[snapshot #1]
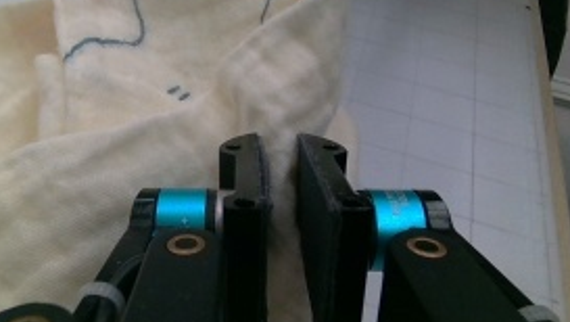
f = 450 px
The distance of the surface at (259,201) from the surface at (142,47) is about 12 cm.
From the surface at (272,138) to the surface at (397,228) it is 6 cm.
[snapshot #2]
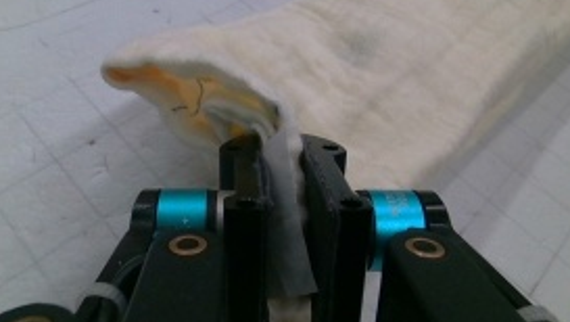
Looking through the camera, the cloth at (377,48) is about 15 cm away.
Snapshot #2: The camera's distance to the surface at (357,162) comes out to 13 cm.
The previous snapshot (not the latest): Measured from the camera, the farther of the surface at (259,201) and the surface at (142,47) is the surface at (142,47).
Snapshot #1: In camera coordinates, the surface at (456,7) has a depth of 23 cm.
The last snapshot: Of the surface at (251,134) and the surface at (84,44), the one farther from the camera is the surface at (84,44).
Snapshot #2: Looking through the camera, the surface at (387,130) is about 13 cm away.
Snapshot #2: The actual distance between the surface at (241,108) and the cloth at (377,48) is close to 6 cm.
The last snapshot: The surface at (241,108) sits 11 cm from the camera.
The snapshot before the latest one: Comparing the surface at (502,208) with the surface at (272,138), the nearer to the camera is the surface at (272,138).
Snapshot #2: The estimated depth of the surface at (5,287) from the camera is 10 cm.
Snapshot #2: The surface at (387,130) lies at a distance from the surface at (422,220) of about 5 cm.
